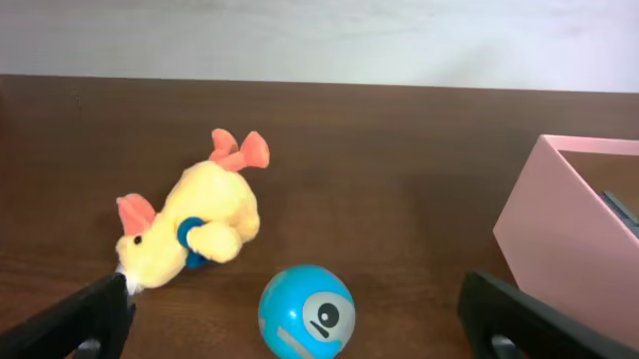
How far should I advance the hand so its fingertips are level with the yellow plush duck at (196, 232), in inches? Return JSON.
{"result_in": 5.0}

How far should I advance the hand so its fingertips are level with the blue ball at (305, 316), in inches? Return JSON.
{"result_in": 2.4}

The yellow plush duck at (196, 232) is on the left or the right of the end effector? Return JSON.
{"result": "left"}

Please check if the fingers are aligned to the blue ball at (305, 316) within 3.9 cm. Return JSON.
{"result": false}

